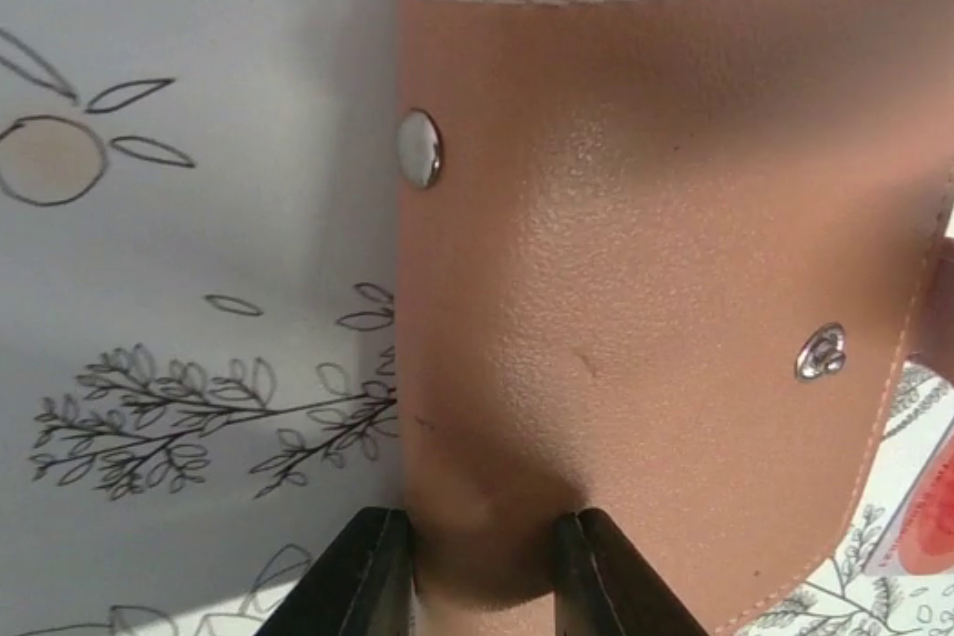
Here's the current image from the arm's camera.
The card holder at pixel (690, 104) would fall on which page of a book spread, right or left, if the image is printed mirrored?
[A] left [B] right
A

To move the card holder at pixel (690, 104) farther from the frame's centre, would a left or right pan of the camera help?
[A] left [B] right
A

